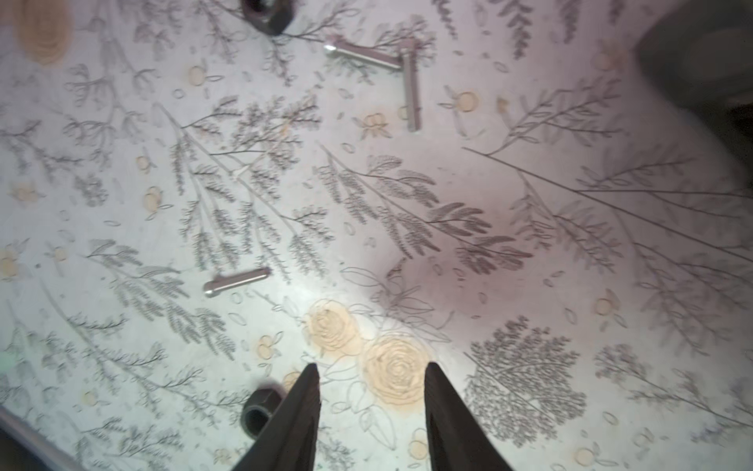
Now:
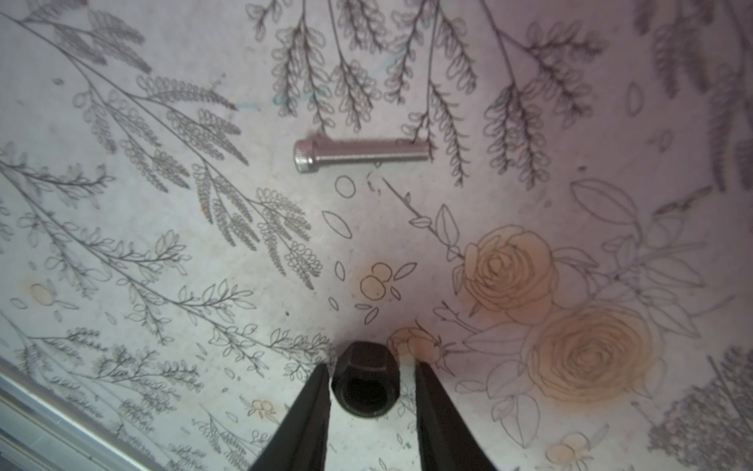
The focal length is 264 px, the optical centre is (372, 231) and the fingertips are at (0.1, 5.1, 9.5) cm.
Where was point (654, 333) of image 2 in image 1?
[425, 344]
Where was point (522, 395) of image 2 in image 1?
[373, 406]
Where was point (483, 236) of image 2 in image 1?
[310, 308]
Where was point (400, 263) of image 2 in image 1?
[274, 333]
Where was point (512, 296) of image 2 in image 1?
[338, 339]
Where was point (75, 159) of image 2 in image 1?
[109, 313]
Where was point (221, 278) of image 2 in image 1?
[185, 364]
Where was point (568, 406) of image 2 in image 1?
[404, 408]
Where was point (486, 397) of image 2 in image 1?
[352, 413]
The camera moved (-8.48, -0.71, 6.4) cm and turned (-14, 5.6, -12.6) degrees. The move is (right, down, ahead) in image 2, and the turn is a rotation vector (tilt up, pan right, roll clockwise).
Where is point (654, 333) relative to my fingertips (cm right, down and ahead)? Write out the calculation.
Same point in image 1: (425, 344)
Lens distortion: small
Without the rotation = (425, 344) rotated by (14, -5.6, 12.6) degrees = (379, 279)
Disparity in x = 379 - 654 = -275 px
Pixels from centre = 379 - 372 = 7 px
Depth = (focal length * move right - pixels from centre * move ahead) / disparity = (264 * (-8.48) - 7 * 6.4) / (-275) = (-2238.72 - 44.8) / (-275) = -2283.52 / (-275) = 8.3 cm
Right of the camera ~ 8.9 cm
Down from the camera ~ 3.0 cm
From the fingertips = (right, down, depth) - fingertips = (8.9, 3.0, 8.3) - (0.1, 5.1, 9.5) = (8.8, -2.1, -1.2) cm
Would closing now pinch that exact spot? no
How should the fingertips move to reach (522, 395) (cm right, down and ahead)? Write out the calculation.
Same point in image 1: (373, 406)
Lens distortion: small
Without the rotation = (373, 406) rotated by (14, -5.6, 12.6) degrees = (321, 320)
Disparity in x = 321 - 522 = -201 px
Pixels from centre = 321 - 372 = -51 px
Depth = (focal length * move right - pixels from centre * move ahead) / disparity = (264 * (-8.48) - (-51) * 6.4) / (-201) = (-2238.72 - (-326.4)) / (-201) = -1912.32 / (-201) = 9.5 cm
Right of the camera ~ 5.4 cm
Down from the camera ~ 5.5 cm
From the fingertips = (right, down, depth) - fingertips = (5.4, 5.5, 9.5) - (0.1, 5.1, 9.5) = (5.3, 0.4, 0.0) cm
Would closing now pinch that exact spot? no
